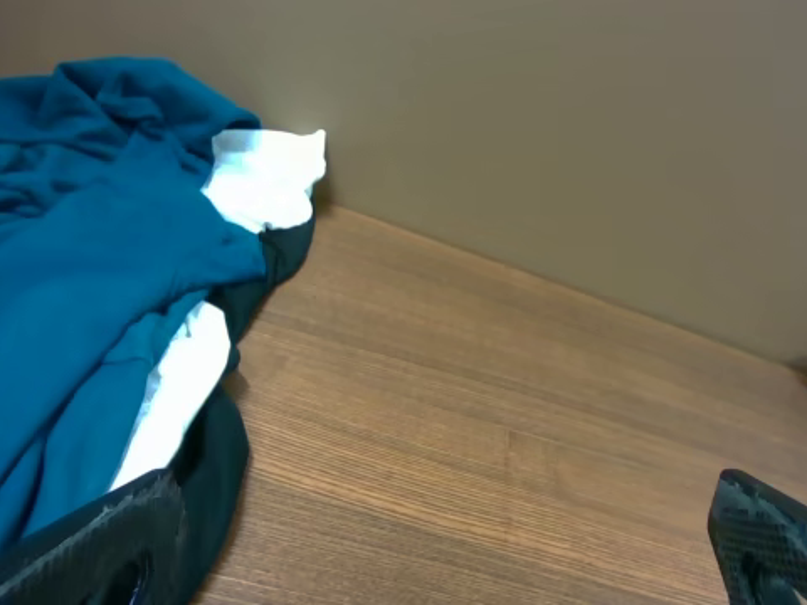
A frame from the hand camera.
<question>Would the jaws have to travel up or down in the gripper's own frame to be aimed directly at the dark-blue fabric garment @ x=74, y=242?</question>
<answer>down</answer>
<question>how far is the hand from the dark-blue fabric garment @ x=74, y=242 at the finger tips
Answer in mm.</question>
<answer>around 342 mm</answer>
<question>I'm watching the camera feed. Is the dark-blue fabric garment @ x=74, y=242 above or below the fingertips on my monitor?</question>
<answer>above</answer>
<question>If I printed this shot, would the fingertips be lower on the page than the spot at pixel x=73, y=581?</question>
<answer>no</answer>
